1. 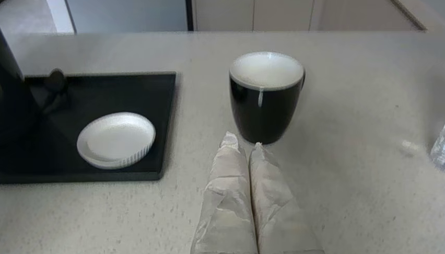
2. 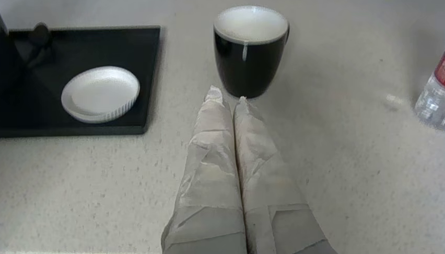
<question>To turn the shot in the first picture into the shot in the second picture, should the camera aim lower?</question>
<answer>Yes.</answer>
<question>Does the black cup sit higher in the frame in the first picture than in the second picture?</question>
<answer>No.</answer>
